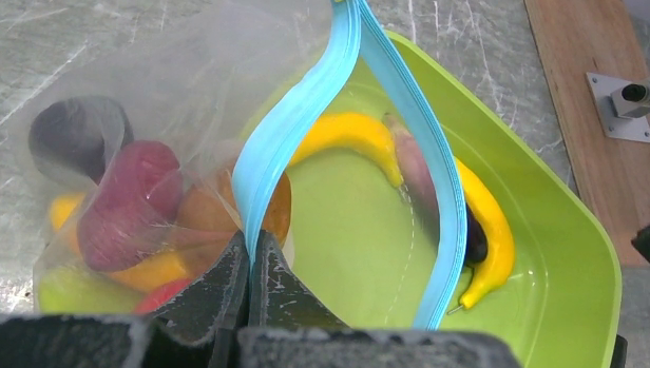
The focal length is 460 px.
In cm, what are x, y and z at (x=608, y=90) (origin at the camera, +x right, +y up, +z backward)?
(39.4, 13.2, -67.9)

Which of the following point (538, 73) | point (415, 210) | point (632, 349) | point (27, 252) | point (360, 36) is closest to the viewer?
point (360, 36)

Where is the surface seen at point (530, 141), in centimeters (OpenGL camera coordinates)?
(25.3, 5.2, -59.4)

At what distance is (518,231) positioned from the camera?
1.661 feet

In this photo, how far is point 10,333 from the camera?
0.102 ft

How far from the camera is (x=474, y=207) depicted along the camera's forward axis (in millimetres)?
465

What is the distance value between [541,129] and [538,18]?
0.603 ft

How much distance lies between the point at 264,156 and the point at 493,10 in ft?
2.046

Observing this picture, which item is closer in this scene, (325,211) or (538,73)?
(325,211)

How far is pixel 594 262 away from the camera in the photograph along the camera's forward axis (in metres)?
0.466

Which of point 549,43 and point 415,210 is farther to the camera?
point 549,43

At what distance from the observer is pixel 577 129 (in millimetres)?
628

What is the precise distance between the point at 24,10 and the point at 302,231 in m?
0.305

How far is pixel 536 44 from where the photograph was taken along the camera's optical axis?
670 mm

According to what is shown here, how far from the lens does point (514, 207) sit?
0.496 metres

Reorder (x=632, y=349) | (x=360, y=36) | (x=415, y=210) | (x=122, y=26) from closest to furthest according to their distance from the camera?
(x=360, y=36) < (x=122, y=26) < (x=415, y=210) < (x=632, y=349)

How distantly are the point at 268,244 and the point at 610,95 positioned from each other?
0.697 meters

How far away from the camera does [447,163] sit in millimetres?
181

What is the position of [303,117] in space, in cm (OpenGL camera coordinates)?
(-0.7, 2.0, -13.7)

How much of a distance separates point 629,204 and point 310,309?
664 mm

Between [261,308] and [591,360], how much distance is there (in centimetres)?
43.0

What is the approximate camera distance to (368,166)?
46.1 cm
